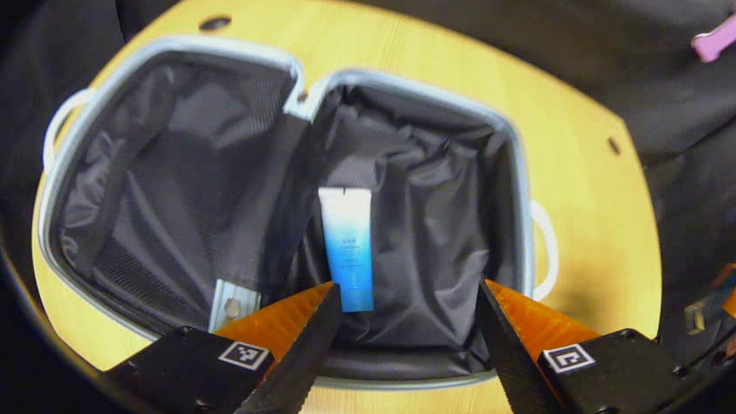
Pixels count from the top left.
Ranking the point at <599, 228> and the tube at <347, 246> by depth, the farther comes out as the point at <599, 228>.
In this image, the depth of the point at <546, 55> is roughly 15 inches.
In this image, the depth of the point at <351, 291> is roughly 9 inches.
